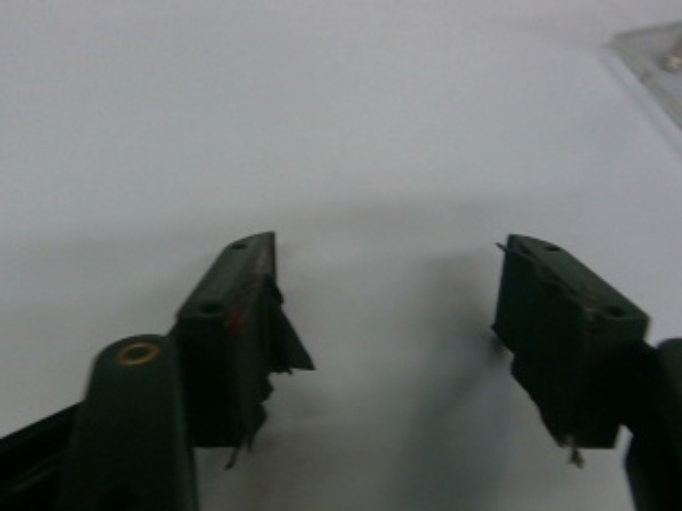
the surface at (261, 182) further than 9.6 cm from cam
yep
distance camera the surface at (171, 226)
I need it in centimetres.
14.0
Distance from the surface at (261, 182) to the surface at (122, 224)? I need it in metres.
0.043
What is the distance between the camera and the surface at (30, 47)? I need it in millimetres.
173
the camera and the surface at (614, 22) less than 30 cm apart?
yep
